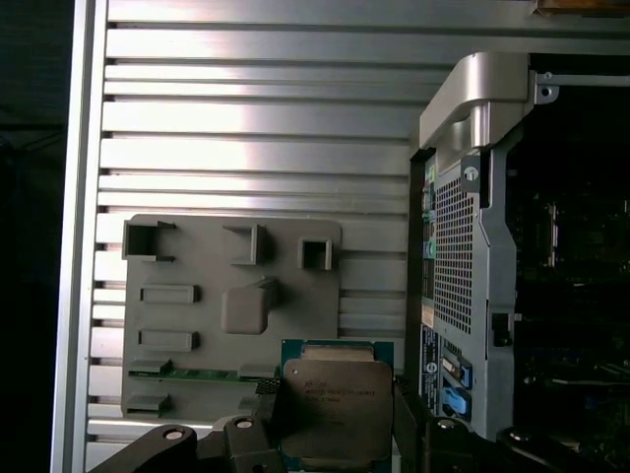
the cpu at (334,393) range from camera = 0.150 m
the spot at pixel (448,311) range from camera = 0.303 m
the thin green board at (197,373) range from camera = 0.385 m
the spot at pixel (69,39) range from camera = 1.291 m
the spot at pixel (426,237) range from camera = 0.371 m
